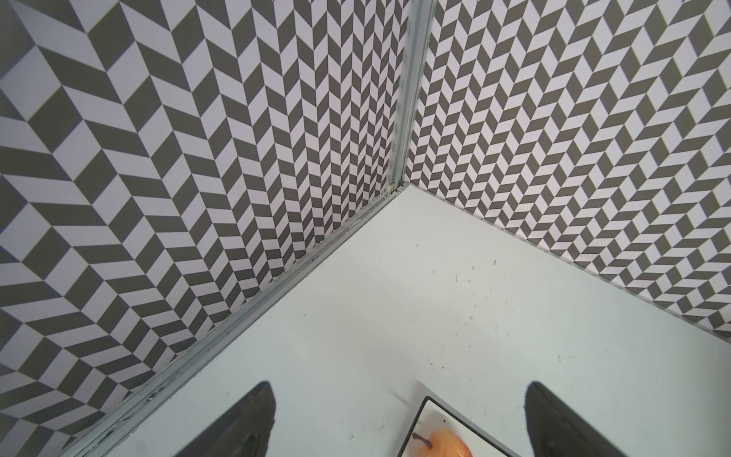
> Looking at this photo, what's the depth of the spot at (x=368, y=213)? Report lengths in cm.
Close to 50.2 cm.
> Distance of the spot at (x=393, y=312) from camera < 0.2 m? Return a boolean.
false
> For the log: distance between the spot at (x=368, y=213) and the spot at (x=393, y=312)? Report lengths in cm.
19.9 cm or so.
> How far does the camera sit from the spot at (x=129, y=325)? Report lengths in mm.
Roughly 260 mm from the viewpoint.
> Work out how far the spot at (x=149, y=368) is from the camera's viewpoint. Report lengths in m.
It's roughly 0.301 m from the lens.
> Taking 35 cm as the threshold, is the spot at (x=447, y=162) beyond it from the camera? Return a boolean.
true
